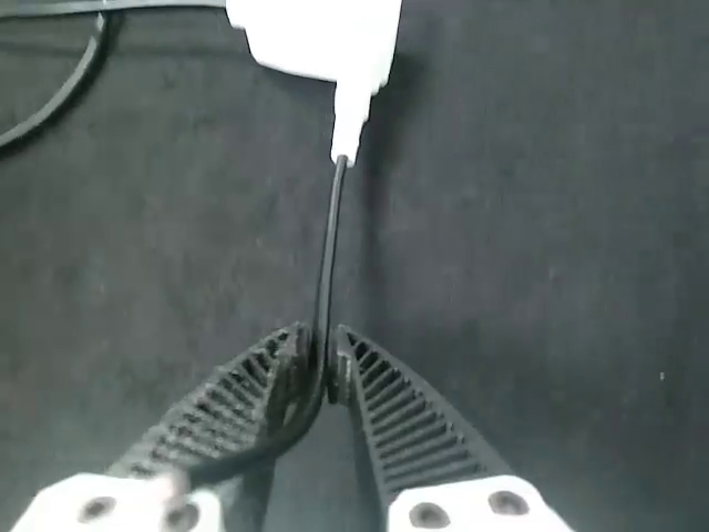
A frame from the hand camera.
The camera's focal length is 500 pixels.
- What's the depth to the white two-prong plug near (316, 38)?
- 153 millimeters
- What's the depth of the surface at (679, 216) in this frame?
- 149 millimeters
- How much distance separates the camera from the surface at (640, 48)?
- 162 millimeters
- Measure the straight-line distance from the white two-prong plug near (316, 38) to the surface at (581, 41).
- 86 millimeters
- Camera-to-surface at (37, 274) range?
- 162 millimeters
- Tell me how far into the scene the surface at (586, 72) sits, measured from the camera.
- 162 millimeters
